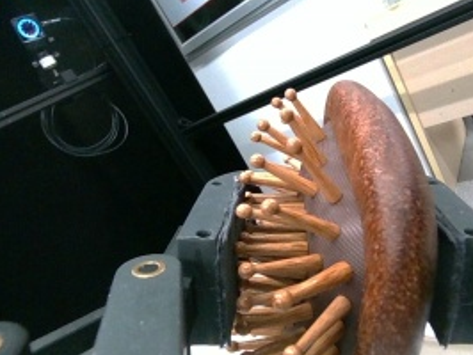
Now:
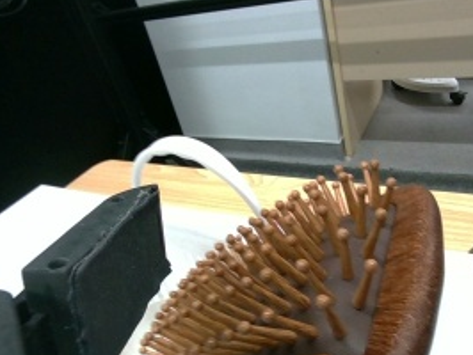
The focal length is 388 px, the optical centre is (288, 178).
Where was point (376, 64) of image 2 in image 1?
[454, 103]
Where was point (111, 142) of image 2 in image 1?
hidden
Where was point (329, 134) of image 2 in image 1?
hidden
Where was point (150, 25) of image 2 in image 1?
[229, 125]
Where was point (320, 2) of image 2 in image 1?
[383, 61]
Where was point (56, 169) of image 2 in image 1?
hidden
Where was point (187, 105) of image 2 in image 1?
hidden
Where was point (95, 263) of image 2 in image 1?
on the gripper
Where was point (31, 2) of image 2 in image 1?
[130, 134]
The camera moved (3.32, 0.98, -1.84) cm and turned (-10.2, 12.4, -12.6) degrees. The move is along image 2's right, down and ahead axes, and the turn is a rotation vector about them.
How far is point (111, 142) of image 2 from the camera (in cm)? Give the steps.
Match in image 1: hidden, so can't triangulate
Depth by eye ≈ 152.4 cm
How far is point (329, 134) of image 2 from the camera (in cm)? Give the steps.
Match in image 1: hidden, so can't triangulate
Depth by eye ≈ 151.2 cm
